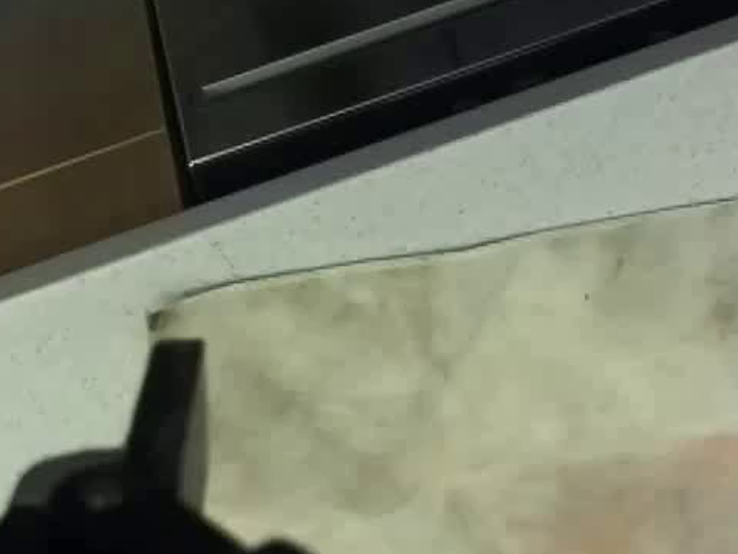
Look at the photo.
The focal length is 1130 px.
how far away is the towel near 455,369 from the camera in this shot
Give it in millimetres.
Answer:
535
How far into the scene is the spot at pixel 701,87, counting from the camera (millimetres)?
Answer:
498
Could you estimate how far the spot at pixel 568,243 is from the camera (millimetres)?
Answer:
518
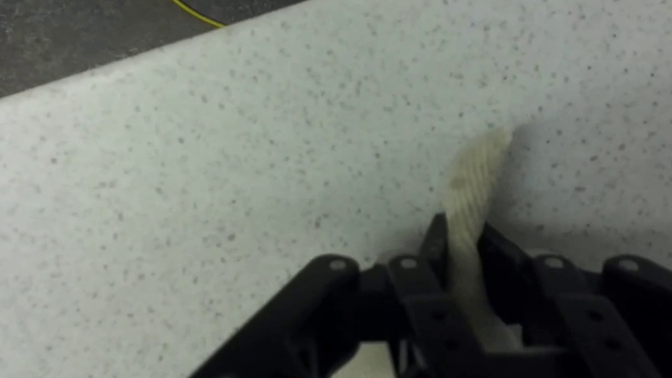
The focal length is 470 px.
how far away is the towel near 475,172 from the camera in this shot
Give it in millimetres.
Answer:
157
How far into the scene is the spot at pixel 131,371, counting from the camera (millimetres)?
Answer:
187
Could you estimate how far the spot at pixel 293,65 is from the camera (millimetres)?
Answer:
162
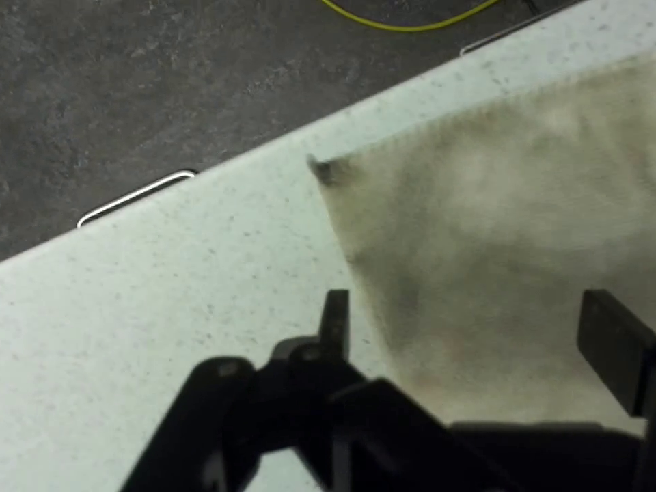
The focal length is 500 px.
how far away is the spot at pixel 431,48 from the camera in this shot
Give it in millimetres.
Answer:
1016
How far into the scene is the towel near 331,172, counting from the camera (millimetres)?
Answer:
217
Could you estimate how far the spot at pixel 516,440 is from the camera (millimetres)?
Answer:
90
